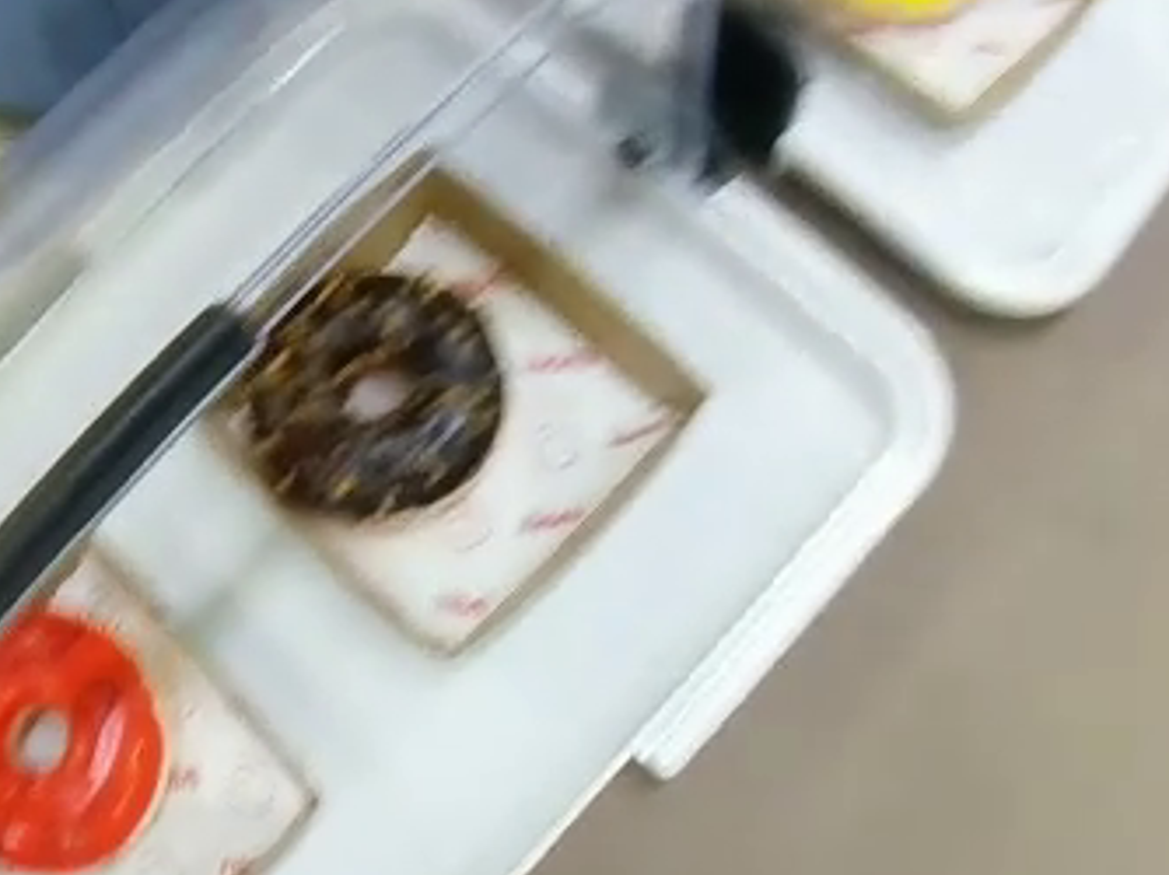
the chocolate donut near column 376, row 386 grip opening - 0.09 m
sensor-to-white tray near column 446, row 768 distance - 0.43 m
